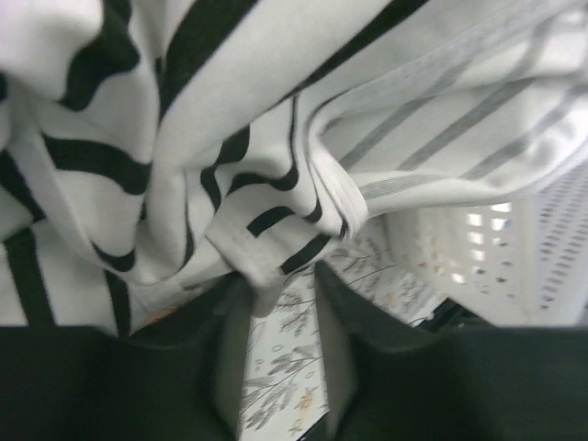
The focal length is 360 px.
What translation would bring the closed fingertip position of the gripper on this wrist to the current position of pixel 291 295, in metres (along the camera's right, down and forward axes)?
(0.004, 0.023, 0.057)

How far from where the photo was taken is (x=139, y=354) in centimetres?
4.0

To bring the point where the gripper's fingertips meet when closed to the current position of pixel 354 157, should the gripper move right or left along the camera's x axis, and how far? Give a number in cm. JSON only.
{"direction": "right", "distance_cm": 2.4}

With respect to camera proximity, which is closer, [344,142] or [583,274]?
[344,142]

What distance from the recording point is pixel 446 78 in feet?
0.334

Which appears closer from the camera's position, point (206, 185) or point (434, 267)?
point (206, 185)

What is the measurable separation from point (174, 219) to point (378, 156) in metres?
0.076

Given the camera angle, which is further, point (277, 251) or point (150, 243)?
point (277, 251)

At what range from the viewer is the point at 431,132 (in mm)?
119

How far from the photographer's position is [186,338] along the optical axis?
0.227ft

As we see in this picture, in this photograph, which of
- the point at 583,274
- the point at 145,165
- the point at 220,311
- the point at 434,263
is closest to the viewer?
the point at 145,165

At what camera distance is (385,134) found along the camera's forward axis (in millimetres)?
118

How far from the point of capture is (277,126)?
0.082 m

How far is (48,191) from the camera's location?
63 millimetres

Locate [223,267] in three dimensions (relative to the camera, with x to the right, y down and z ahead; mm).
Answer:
(-22, 15, 126)

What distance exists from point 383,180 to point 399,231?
0.123 metres

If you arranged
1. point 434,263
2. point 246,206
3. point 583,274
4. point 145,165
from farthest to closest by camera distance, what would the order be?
point 583,274 > point 434,263 > point 246,206 > point 145,165

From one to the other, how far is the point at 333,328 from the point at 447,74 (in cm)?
7.7

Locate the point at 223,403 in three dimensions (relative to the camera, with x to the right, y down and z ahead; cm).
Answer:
(-1.3, 3.7, 7.3)

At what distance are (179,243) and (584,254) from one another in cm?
30.0

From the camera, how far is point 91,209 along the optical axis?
6.5 centimetres

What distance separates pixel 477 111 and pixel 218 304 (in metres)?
0.102

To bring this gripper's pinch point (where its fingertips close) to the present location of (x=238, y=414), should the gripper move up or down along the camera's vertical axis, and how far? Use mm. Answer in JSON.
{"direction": "down", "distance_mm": 34}

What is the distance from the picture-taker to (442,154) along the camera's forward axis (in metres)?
0.122

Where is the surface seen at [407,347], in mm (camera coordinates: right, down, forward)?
(14, 14, 42)

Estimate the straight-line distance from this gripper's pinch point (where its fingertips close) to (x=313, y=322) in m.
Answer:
0.086

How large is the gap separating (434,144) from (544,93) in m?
0.038
